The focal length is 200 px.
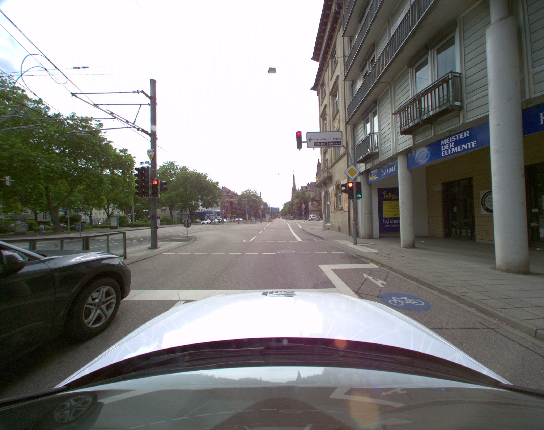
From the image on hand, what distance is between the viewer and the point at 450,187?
39.8 feet

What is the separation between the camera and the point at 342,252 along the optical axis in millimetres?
8058

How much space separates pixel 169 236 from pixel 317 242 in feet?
41.5

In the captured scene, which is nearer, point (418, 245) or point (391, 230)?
point (418, 245)

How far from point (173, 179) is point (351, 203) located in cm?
6883

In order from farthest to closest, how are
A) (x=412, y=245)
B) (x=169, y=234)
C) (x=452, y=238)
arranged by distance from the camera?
(x=169, y=234) > (x=452, y=238) > (x=412, y=245)

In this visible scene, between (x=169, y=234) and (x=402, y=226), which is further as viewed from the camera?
(x=169, y=234)

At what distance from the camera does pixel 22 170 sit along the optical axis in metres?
24.9

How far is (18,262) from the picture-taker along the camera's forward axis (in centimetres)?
184

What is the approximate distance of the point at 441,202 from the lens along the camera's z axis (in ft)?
36.4

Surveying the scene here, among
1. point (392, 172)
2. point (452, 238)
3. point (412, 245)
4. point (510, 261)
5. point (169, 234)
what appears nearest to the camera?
point (510, 261)

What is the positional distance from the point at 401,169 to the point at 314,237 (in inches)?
286

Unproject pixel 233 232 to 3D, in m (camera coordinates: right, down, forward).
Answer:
(-4.04, 1.79, 19.47)

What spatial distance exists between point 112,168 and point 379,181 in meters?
41.9

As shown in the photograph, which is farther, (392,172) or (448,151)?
(392,172)

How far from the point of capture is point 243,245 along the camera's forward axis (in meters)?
10.5

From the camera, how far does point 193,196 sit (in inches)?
2679

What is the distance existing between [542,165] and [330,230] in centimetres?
1218

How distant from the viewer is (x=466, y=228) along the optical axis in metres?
10.3

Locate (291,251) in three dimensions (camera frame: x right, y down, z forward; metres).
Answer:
(0.65, 1.55, 8.44)

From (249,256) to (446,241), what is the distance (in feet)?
30.1

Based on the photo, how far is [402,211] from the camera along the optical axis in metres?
8.50

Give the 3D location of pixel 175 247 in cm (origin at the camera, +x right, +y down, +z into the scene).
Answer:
(-480, 160, 969)
